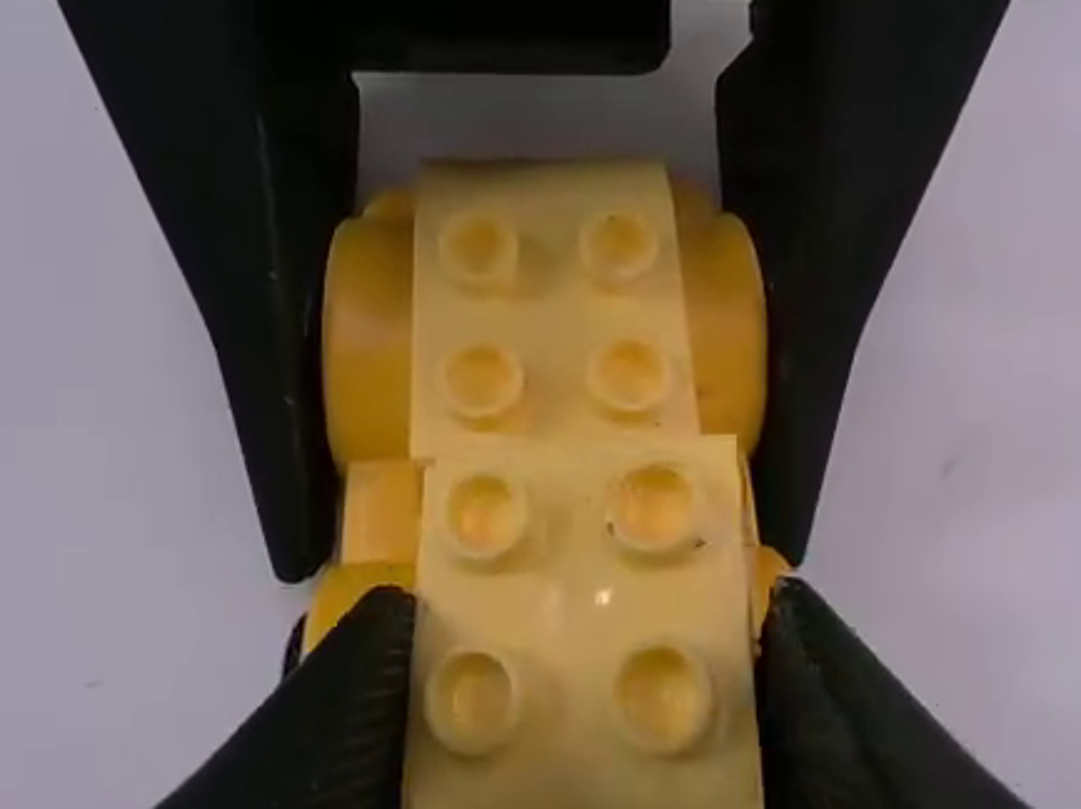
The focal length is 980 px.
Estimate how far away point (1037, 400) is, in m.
0.154
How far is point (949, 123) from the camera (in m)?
0.100
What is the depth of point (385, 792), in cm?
7.9
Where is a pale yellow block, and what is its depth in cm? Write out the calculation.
Pixel: (585, 735)
Endpoints: (415, 650), (750, 650)
Apparent size = 750 - 415 = 335 px
Physical size ≈ 2.9 cm
Depth = focal length × physical size / apparent size = 980 × 2.9 / 335 = 8.5 cm
